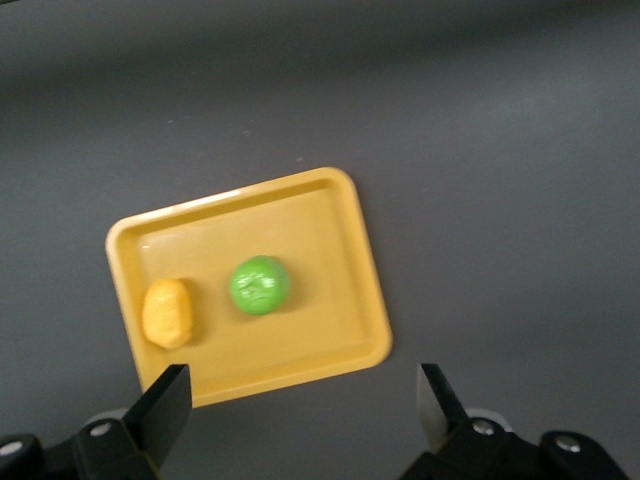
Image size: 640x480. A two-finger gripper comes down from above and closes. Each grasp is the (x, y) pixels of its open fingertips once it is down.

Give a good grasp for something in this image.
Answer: [[240, 256], [282, 312]]

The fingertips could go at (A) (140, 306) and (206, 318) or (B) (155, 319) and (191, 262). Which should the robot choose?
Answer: A

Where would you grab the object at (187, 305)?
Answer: [[140, 315], [202, 308]]

